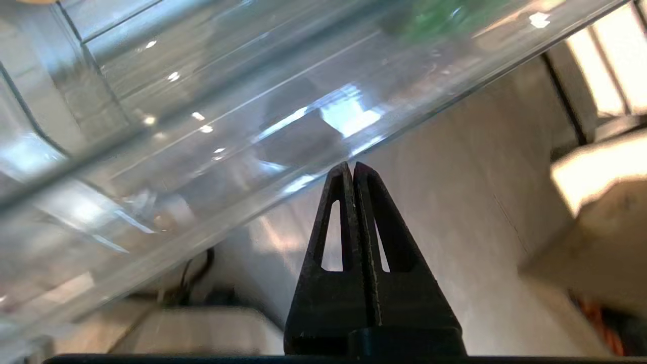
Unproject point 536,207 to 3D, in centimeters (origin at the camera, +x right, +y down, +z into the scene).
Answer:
(73.5, 8.7, 113.6)

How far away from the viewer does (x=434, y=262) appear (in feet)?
3.603

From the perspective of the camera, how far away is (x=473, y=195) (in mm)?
1117

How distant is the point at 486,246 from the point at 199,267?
0.945m

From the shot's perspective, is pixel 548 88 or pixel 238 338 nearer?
pixel 238 338

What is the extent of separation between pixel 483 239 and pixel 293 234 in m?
0.644

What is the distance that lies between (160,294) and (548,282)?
119.8 centimetres

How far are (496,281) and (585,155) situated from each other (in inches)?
21.72

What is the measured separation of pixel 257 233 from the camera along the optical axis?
1.040m

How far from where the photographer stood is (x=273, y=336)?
0.851m

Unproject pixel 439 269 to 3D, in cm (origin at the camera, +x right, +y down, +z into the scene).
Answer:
(38.6, 29.0, 110.1)

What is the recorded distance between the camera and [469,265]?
1.112 m

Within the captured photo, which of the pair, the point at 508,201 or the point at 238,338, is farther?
the point at 508,201

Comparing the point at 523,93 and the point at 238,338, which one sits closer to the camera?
the point at 238,338

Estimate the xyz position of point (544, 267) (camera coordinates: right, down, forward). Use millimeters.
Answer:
(729, 283, 1083)

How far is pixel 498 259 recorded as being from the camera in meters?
1.121

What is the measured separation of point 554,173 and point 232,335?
1162mm

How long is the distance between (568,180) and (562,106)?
10.40 inches

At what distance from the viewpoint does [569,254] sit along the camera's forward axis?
3.410 feet

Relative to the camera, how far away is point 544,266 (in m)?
1.087

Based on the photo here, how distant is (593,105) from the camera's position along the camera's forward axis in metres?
1.168
